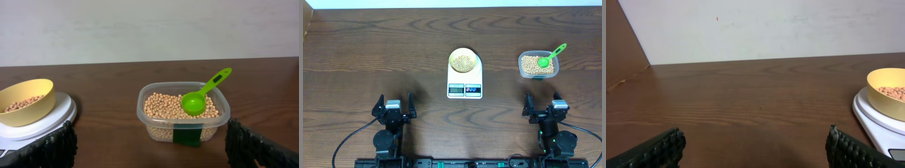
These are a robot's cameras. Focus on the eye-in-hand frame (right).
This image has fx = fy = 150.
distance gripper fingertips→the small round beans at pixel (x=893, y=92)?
Around 0.33m
